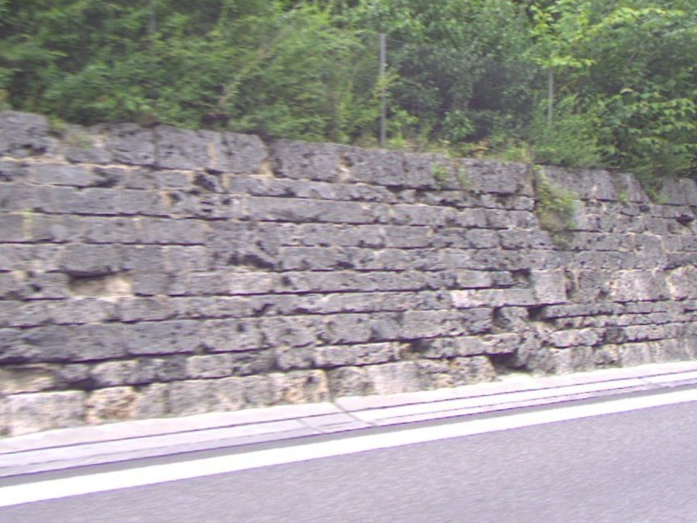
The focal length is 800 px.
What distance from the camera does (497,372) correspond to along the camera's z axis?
8325 millimetres

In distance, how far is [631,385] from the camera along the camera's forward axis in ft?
27.3

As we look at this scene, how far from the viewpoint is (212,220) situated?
661 centimetres

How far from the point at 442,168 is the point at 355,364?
237 cm

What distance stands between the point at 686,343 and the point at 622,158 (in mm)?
2350

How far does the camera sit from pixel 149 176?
20.6ft

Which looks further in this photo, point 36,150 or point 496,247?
point 496,247

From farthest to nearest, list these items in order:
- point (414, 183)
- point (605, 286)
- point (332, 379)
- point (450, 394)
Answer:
1. point (605, 286)
2. point (414, 183)
3. point (450, 394)
4. point (332, 379)

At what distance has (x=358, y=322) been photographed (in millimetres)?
7300

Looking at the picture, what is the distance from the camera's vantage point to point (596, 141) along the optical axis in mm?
10347

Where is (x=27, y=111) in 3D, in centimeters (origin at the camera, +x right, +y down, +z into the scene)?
(-264, -118, 623)

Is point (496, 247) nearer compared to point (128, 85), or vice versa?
point (128, 85)

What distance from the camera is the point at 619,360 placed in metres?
9.52

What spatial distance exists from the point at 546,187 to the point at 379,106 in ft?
7.09

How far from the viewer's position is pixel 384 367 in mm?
7387

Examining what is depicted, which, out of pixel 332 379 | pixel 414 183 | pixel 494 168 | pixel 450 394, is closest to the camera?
pixel 332 379

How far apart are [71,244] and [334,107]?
301cm

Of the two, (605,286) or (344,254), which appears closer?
(344,254)

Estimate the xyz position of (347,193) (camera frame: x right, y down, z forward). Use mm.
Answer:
(-27, -620, 7561)

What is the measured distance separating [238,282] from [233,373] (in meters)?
0.72

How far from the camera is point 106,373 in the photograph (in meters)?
5.78

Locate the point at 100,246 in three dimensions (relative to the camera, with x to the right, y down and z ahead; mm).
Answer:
(-1919, -110, 5960)

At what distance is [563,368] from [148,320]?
4.83m
